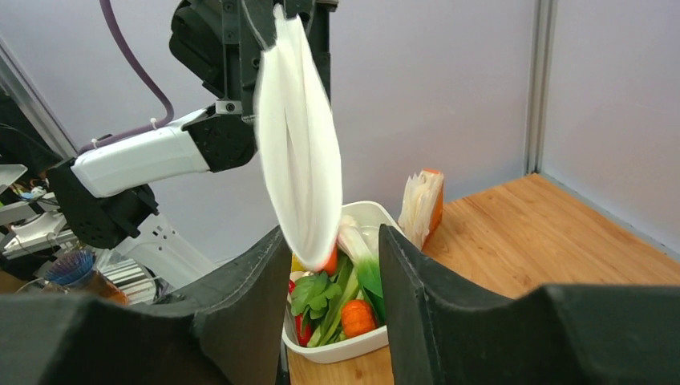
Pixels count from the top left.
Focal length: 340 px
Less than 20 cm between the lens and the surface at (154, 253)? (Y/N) N
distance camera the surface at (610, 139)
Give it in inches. 26.9
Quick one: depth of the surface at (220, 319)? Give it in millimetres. 60
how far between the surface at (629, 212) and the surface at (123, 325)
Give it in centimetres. 89.6
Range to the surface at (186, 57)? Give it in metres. 0.314
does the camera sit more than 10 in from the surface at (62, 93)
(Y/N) Y
